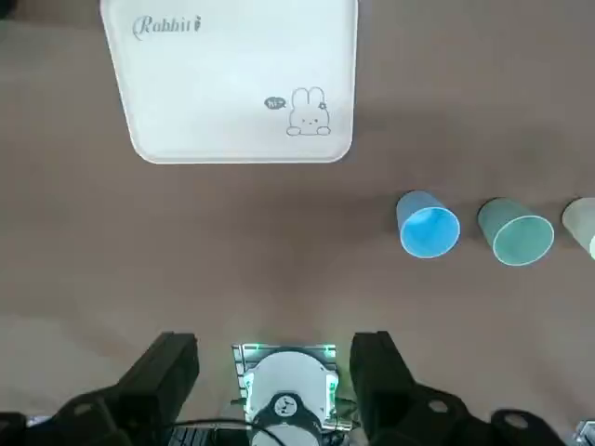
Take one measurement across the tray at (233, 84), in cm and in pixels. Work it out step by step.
Real span ≈ 31.3 cm
Opposite edges: (117, 82), (354, 82)
Apparent span = 354 - 117 = 237 px
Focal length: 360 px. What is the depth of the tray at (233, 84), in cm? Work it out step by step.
Distance from the camera = focal length · real span / apparent span = 360 · 31.3 / 237 = 47.5 cm
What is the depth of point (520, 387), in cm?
71.5
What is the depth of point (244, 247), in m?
0.586
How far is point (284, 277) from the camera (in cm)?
61.0
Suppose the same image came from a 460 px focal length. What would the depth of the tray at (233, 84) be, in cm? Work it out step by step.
Distance from the camera = focal length · real span / apparent span = 460 · 31.3 / 237 = 60.8 cm
